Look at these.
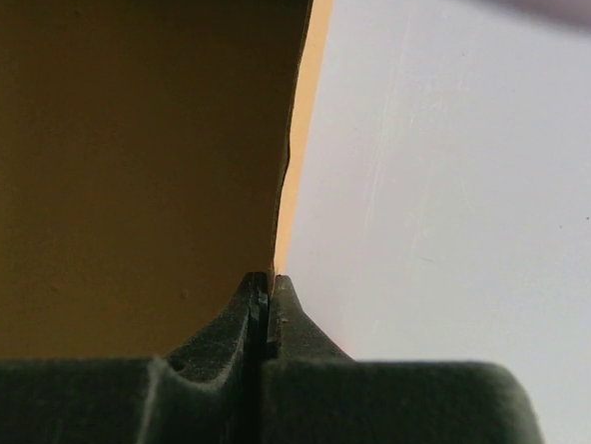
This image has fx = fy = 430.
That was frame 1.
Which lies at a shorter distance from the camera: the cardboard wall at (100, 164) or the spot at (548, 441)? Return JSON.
{"value": "cardboard wall at (100, 164)"}

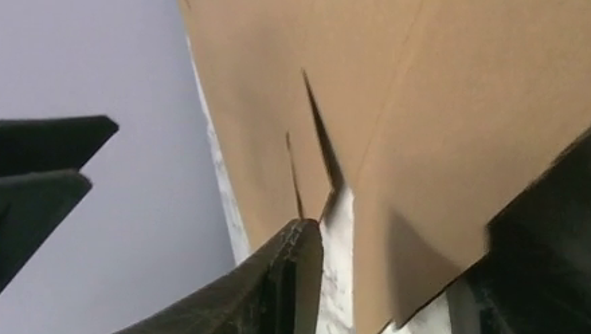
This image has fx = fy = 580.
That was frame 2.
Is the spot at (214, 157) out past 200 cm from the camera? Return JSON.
{"value": false}

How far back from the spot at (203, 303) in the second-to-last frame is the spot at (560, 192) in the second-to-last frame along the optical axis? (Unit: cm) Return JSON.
{"value_cm": 34.2}

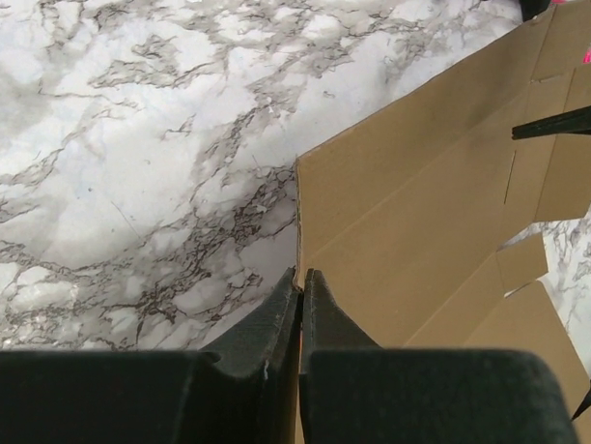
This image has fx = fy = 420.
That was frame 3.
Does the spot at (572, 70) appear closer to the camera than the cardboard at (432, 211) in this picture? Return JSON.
{"value": false}

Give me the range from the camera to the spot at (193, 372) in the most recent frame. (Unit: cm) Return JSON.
{"value_cm": 3.4}

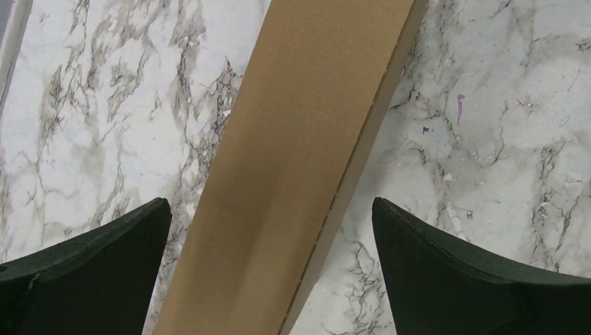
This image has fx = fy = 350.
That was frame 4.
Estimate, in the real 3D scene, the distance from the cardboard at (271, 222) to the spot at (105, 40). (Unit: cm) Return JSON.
{"value_cm": 36.3}

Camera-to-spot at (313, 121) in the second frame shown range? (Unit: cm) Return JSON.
{"value_cm": 26.0}

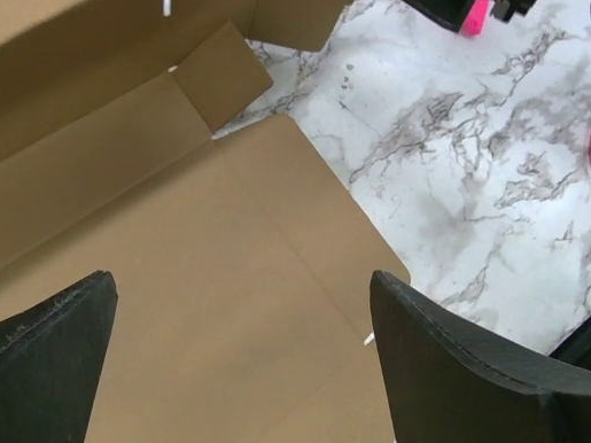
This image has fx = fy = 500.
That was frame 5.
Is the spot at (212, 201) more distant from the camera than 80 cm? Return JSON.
{"value": false}

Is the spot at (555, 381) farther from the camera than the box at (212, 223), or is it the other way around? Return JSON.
{"value": "box at (212, 223)"}

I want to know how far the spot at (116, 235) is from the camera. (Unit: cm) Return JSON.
{"value_cm": 32.0}

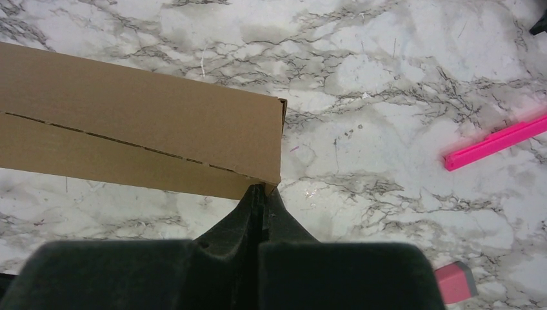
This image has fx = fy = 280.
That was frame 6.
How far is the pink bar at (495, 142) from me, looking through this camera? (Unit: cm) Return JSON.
{"value_cm": 33.5}

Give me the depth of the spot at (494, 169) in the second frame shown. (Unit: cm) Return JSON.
{"value_cm": 12.2}

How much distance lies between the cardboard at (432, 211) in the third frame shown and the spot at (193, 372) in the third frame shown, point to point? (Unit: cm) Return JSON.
{"value_cm": 25.8}

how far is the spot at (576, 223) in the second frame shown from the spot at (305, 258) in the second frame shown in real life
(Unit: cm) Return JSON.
{"value_cm": 5.6}

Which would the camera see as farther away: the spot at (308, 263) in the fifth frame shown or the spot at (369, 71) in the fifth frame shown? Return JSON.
{"value": "spot at (369, 71) in the fifth frame shown"}

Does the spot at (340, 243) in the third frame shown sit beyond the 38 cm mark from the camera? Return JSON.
{"value": false}

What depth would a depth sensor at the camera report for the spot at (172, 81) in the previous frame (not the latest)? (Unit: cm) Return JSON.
{"value_cm": 35.7}

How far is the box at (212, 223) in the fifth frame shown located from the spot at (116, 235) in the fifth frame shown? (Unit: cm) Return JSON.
{"value_cm": 6.4}

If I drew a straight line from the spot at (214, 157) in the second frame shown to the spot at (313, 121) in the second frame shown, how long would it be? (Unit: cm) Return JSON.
{"value_cm": 44.3}

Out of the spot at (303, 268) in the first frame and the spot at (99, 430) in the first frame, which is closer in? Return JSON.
{"value": "spot at (99, 430) in the first frame"}

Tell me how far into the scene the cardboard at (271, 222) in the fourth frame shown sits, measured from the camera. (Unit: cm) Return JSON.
{"value_cm": 15.7}

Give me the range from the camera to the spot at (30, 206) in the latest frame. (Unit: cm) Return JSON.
{"value_cm": 34.0}

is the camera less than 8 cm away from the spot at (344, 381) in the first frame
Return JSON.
{"value": true}

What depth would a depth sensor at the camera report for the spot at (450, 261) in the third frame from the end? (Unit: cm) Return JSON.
{"value_cm": 8.3}

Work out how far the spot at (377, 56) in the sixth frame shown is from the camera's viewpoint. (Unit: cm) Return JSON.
{"value_cm": 32.8}

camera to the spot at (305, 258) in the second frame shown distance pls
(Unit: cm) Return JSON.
{"value_cm": 12.6}

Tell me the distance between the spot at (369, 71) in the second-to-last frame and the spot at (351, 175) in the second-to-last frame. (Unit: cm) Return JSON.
{"value_cm": 9.4}

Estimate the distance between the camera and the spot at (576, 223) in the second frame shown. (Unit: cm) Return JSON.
{"value_cm": 10.5}

